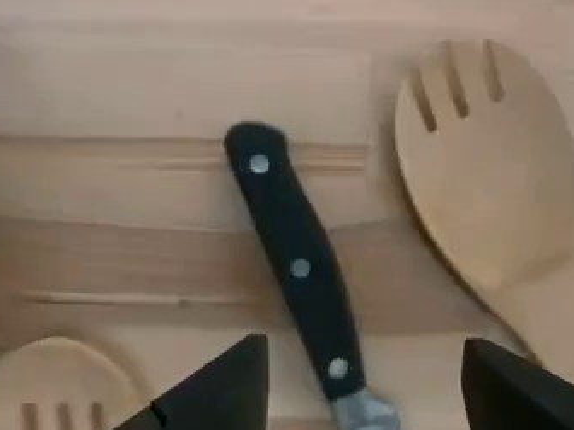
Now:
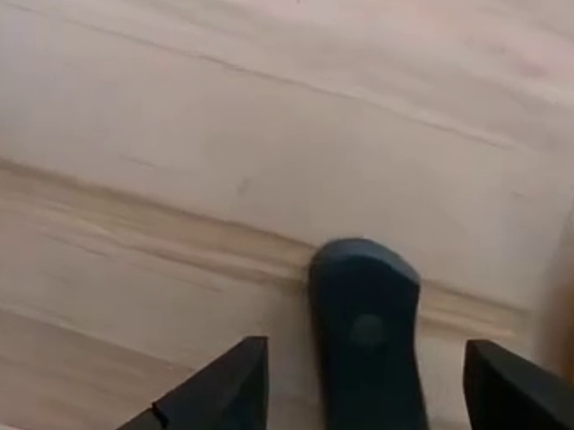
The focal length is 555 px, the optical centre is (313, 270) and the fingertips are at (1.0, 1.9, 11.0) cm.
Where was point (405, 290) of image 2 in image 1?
[277, 139]
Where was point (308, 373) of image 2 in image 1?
[244, 217]
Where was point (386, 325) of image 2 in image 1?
[270, 159]
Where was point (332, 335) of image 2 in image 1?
[245, 179]
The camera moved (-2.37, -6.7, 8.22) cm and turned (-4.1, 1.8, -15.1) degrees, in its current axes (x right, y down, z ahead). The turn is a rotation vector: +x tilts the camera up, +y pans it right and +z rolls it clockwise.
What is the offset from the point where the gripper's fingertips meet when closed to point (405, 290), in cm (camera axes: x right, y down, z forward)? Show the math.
Match in image 1: (277, 139)
Lens distortion: small
Corrected for the turn = (277, 139) rotated by (4.1, -1.8, 15.1) degrees = (300, 89)
Shift in y = 89 - 290 = -201 px
Pixels from centre = 89 - 270 = -181 px
Depth = (focal length * move down - pixels from centre * move ahead) / shift = (555 * (-6.7) - (-181) * 8.22) / (-201) = (-3718.5 - (-1487.82)) / (-201) = -2230.68 / (-201) = 11.1 cm
Right of the camera = (x - centre x) * depth / focal length = (405 - 313) * 11.1 / 555 = 1.8 cm
Down from the camera = (y - centre y) * depth / focal length = (290 - 270) * 11.1 / 555 = 0.4 cm
From the fingertips = (right, down, depth) - fingertips = (1.8, 0.4, 11.1) - (1.0, 1.9, 11.0) = (0.8, -1.5, 0.1) cm
Between the fingers? maybe
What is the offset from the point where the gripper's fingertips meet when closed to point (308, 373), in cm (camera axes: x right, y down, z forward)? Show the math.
Match in image 1: (244, 217)
Lens distortion: small
Corrected for the turn = (244, 217) rotated by (4.1, -1.8, 15.1) degrees = (247, 158)
Shift in y = 158 - 373 = -215 px
Pixels from centre = 158 - 270 = -112 px
Depth = (focal length * move down - pixels from centre * move ahead) / shift = (555 * (-6.7) - (-112) * 8.22) / (-215) = (-3718.5 - (-920.64)) / (-215) = -2797.86 / (-215) = 13.0 cm
Right of the camera = (x - centre x) * depth / focal length = (308 - 313) * 13.0 / 555 = -0.1 cm
Down from the camera = (y - centre y) * depth / focal length = (373 - 270) * 13.0 / 555 = 2.4 cm
From the fingertips = (right, down, depth) - fingertips = (-0.1, 2.4, 13.0) - (1.0, 1.9, 11.0) = (-1.1, 0.5, 2.0) cm
Between the fingers? no
